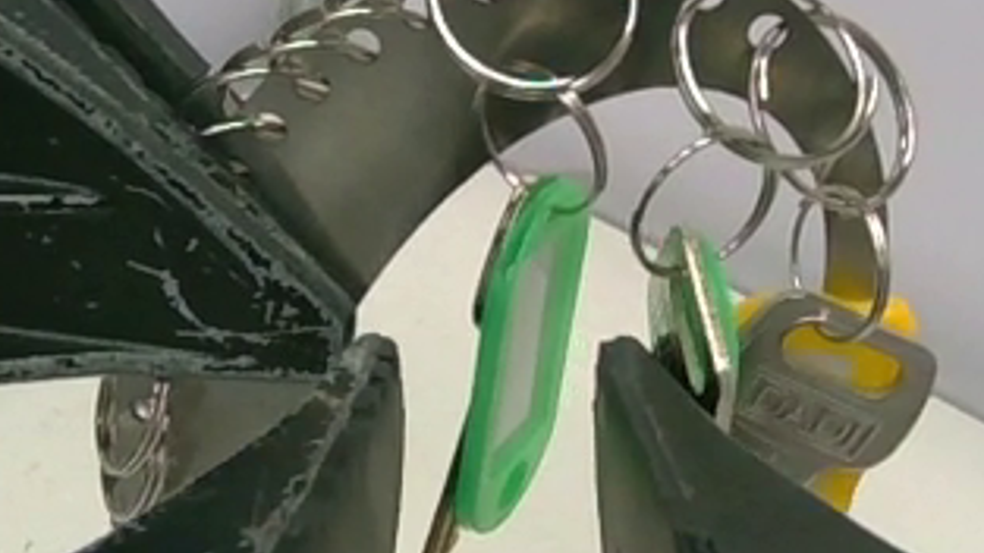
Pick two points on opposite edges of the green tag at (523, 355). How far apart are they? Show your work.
Actual span ≈ 1.1 cm
Opposite edges: (479, 348), (563, 363)
Span in the image = √((563 − 479)² + (363 − 348)²) = 85 px
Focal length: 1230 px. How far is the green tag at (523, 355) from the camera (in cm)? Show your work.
Depth = focal length × actual span / span in the image = 1230 × 1.1 / 85 = 15.9 cm
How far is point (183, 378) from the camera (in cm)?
15.4
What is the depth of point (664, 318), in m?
0.141
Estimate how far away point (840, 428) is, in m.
0.137
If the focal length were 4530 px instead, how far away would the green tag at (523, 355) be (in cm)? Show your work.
Depth = focal length × actual span / span in the image = 4530 × 1.1 / 85 = 58.6 cm
